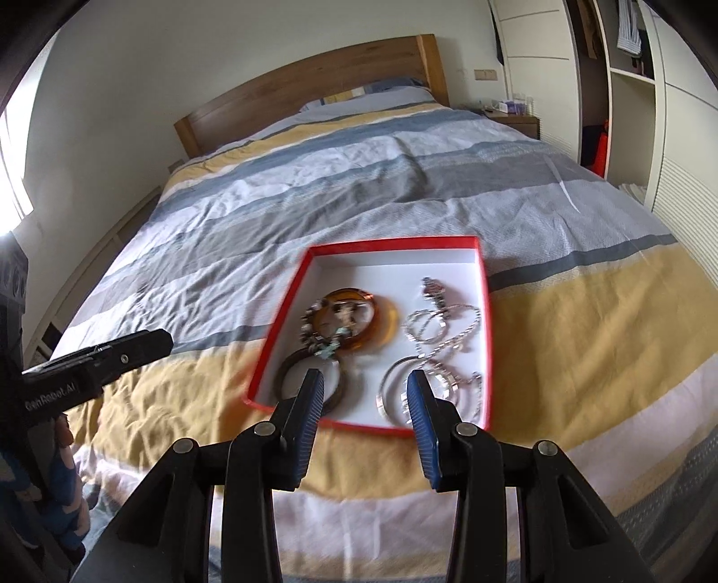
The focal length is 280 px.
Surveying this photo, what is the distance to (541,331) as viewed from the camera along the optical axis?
0.721 ft

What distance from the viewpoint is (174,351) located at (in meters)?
0.329

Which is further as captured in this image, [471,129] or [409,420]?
[471,129]

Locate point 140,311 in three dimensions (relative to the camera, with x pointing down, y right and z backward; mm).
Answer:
(10, -471, -439)

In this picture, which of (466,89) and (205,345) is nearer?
(205,345)

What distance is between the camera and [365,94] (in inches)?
48.46

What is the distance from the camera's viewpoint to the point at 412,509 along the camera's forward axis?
147 millimetres

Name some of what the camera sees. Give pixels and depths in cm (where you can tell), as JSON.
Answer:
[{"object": "amber bangle", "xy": [372, 324]}, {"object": "blue sleeve", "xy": [59, 470]}, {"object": "dark brown bangle", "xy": [279, 380]}, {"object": "beaded bracelet", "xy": [313, 327]}, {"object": "red box", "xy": [390, 243], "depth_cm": 31.1}, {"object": "nightstand", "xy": [515, 119], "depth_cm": 118.9}]

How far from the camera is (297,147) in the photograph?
102.3cm

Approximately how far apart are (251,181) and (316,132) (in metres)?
0.554

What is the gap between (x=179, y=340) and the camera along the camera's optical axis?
0.343m

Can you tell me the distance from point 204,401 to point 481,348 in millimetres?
299

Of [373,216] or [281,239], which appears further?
[281,239]

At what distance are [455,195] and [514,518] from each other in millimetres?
430

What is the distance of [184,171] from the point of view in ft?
4.094

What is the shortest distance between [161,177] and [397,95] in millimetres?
1898

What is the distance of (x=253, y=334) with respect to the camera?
315 mm

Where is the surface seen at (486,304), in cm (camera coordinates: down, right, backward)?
(-0.2, 10.4, -22.2)
